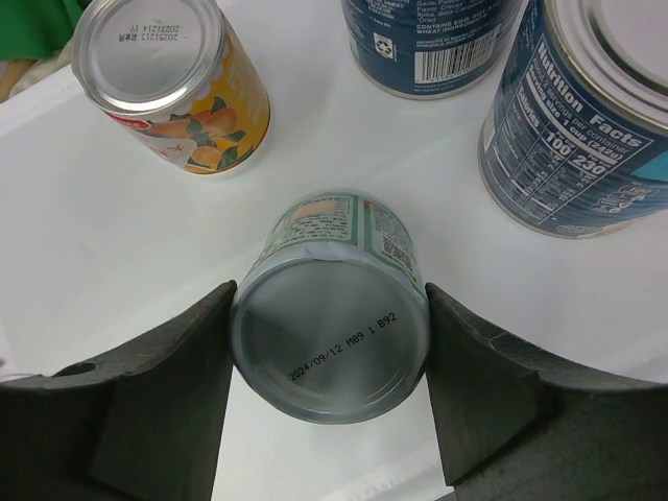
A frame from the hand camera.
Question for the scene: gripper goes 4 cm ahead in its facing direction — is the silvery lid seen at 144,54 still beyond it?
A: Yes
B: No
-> A
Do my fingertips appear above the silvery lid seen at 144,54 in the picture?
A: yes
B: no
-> B
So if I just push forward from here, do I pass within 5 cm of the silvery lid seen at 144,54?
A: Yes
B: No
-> B
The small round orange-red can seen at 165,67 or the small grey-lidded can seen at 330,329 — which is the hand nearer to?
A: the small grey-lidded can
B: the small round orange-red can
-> A
